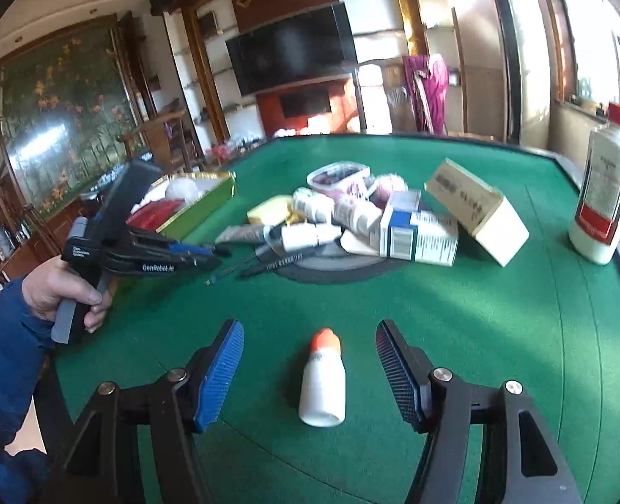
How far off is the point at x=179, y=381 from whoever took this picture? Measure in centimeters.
6.9

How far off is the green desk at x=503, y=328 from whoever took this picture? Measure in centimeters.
15.7

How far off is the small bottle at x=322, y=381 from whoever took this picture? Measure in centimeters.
14.0

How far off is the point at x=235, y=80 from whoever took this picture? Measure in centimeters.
226.4

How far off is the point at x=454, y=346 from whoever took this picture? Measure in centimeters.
16.1

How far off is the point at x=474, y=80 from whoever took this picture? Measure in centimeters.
133.1

